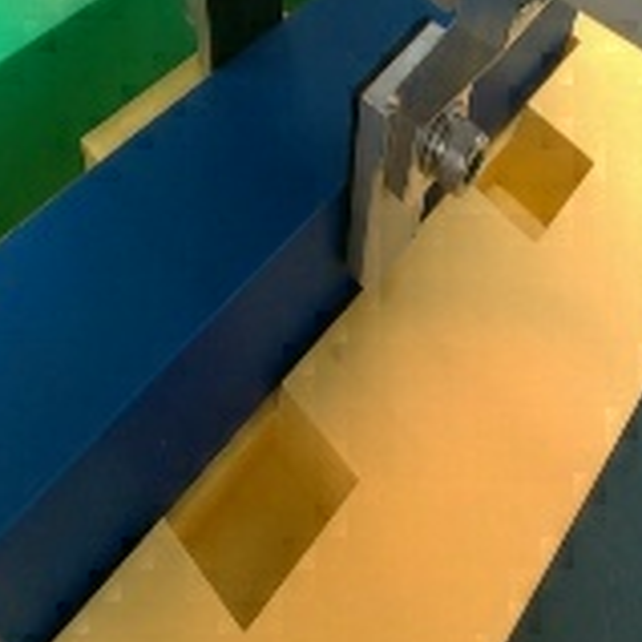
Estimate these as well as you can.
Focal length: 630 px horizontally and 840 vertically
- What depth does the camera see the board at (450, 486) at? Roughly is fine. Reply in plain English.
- The camera is 13 centimetres from the board at (450, 486).
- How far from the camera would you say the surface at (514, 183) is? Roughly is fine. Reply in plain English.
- Looks like 20 centimetres.
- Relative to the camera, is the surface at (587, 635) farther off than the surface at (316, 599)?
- Yes
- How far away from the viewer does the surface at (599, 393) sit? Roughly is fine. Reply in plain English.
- Its depth is about 15 centimetres.
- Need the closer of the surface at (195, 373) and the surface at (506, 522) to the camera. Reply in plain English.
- The surface at (195, 373) is in front.
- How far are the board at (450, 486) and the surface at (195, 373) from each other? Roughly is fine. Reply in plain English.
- Estimated: 6 centimetres.
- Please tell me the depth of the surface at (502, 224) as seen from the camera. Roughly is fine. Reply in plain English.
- The depth is 17 centimetres.
